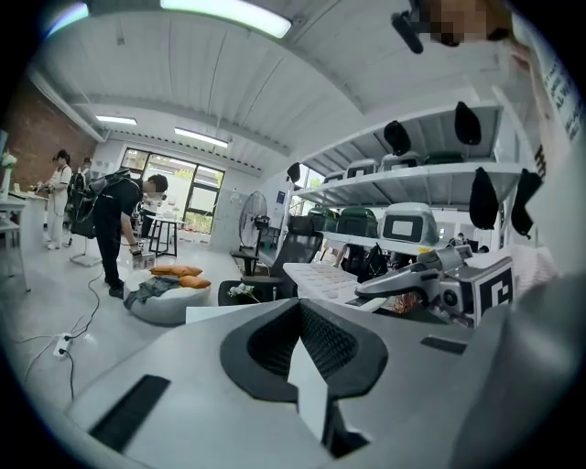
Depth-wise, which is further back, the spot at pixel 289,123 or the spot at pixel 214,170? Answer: the spot at pixel 214,170
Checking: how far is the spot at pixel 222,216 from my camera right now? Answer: 12 feet
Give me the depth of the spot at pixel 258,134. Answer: 9 feet
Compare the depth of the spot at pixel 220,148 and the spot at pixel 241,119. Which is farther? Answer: the spot at pixel 220,148
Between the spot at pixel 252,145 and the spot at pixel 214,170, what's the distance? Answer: 6 feet
